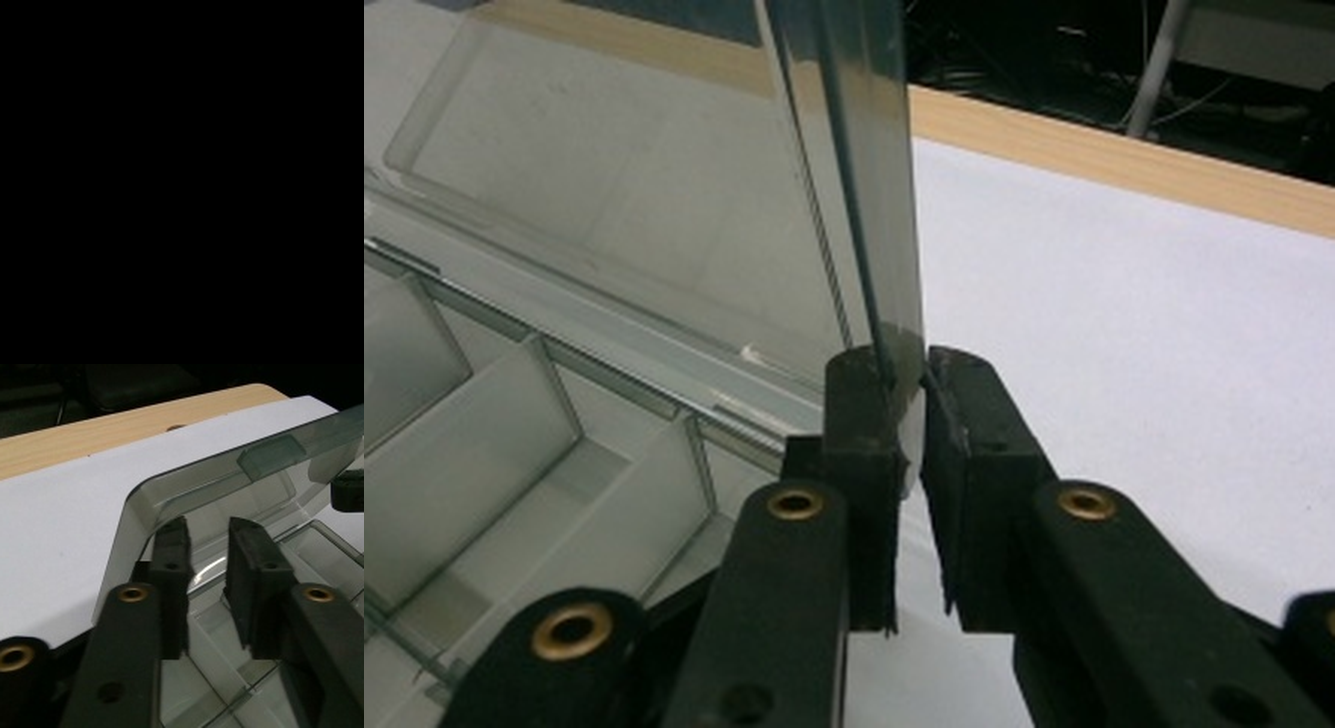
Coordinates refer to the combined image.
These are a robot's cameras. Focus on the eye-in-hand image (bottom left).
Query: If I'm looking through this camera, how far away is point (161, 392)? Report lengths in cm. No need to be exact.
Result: 98 cm
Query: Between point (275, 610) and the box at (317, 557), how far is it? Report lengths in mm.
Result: 206 mm
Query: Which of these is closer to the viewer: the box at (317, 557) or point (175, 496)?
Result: point (175, 496)
